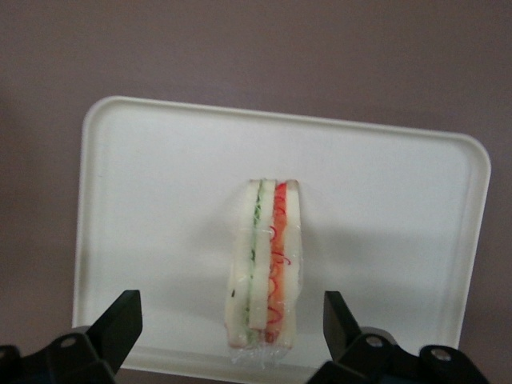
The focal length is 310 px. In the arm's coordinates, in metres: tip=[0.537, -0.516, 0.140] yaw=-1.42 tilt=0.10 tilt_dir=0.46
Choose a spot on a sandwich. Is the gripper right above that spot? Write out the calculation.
Sandwich: at (266, 267)
Spot straight below the gripper: (244, 258)
Gap right in the picture ≈ 0.016 m
Gap up in the picture ≈ -0.006 m
Picture right, in the arm's axes = (cos(yaw), sin(yaw)) = (cos(-1.42), sin(-1.42)) = (0.150, -0.989)
Picture up, in the arm's axes = (-sin(yaw), cos(yaw)) = (0.989, 0.150)
Move = gap right * picture right + gap up * picture up = 0.016 * (0.150, -0.989) + (-0.006) * (0.989, 0.150) = (-0.004, -0.017) m
Target = tip + move = (0.537, -0.516) + (-0.004, -0.017) = (0.533, -0.533) m
Length of the move = sqrt((-0.004)^2 + (-0.017)^2) = 0.017 m
Lined up (within 0.02 m)? 0.017 < 0.02, so yes
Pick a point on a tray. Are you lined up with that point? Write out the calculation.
Tray: at (144, 207)
Spot straight below the gripper: (244, 258)
Gap right in the picture ≈ -0.102 m
Gap up in the picture ≈ 0.033 m
Picture right, in the arm's axes = (cos(yaw), sin(yaw)) = (cos(-1.42), sin(-1.42)) = (0.150, -0.989)
Picture up, in the arm's axes = (-sin(yaw), cos(yaw)) = (0.989, 0.150)
Move = gap right * picture right + gap up * picture up = -0.102 * (0.150, -0.989) + 0.033 * (0.989, 0.150) = (0.017, 0.106) m
Target = tip + move = (0.537, -0.516) + (0.017, 0.106) = (0.554, -0.410) m
Length of the move = sqrt(0.017^2 + 0.106^2) = 0.107 m
Lined up (within 0.02 m)? 0.107 >= 0.02, so no
